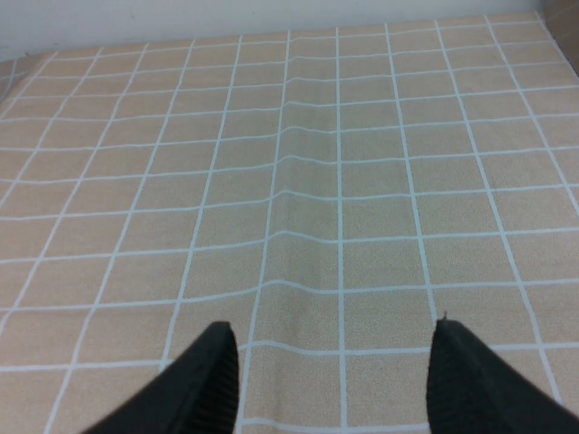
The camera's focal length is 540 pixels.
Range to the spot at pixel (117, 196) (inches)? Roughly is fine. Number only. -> 15
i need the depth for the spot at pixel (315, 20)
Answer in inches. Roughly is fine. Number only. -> 22
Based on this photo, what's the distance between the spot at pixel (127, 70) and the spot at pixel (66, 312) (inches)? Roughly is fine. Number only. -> 11
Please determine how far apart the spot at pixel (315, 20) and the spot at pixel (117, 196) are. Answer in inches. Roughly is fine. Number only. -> 11
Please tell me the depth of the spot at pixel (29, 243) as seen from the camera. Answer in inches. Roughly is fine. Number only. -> 14
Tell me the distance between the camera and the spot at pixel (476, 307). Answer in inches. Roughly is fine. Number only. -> 11
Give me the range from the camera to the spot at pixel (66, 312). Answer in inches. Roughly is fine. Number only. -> 12
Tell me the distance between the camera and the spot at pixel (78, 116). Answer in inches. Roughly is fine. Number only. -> 19
